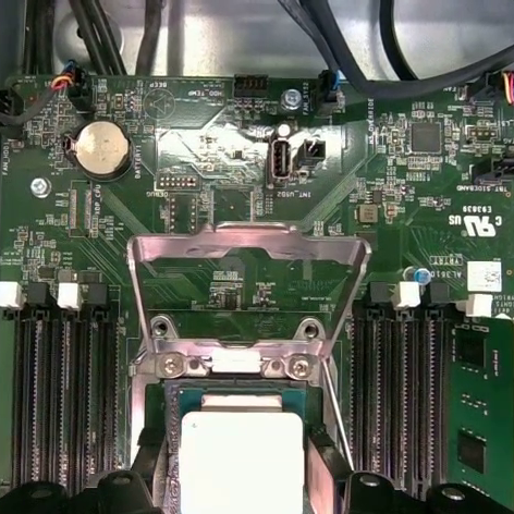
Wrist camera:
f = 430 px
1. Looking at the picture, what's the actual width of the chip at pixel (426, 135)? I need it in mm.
12 millimetres
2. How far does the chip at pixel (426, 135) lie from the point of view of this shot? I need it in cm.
16.4 centimetres
